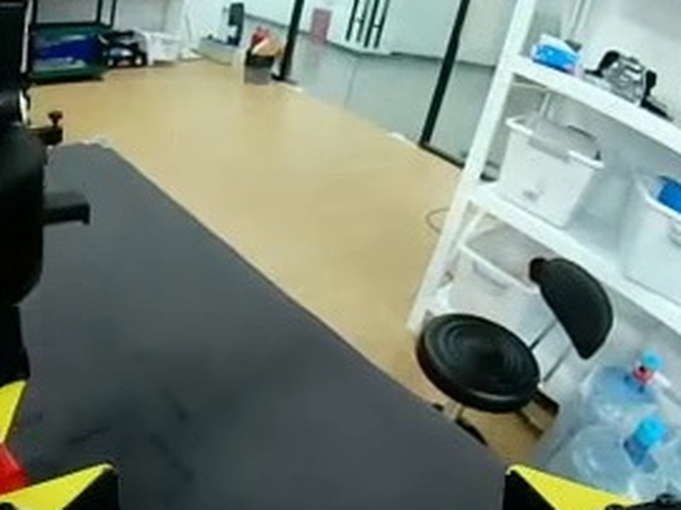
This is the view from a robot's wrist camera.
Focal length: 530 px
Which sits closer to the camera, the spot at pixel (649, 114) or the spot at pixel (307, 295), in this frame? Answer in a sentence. Measured from the camera, the closer of the spot at pixel (649, 114) and the spot at pixel (307, 295) is the spot at pixel (649, 114).
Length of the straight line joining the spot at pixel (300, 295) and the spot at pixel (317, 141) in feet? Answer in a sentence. A straight line from the spot at pixel (300, 295) to the spot at pixel (317, 141) would be 5.2 ft long.
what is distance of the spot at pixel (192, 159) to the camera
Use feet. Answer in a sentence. From the viewpoint of this photo, the spot at pixel (192, 159) is 8.6 ft away.
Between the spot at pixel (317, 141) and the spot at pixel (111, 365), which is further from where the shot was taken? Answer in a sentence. When the spot at pixel (111, 365) and the spot at pixel (317, 141) are compared by camera distance, the farther is the spot at pixel (317, 141).
